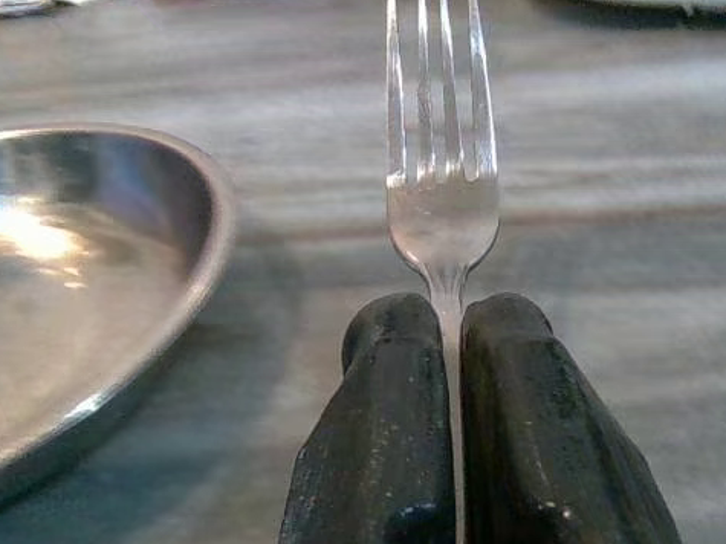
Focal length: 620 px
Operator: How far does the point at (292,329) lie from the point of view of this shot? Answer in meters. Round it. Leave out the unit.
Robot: 0.17
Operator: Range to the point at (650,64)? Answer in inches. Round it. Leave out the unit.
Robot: 12
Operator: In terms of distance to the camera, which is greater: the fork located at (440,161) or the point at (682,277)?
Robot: point at (682,277)
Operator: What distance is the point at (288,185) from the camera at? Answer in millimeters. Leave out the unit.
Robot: 231
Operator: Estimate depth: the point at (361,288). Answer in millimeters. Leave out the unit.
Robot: 179
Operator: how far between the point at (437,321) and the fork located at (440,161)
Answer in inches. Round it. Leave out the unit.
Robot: 2
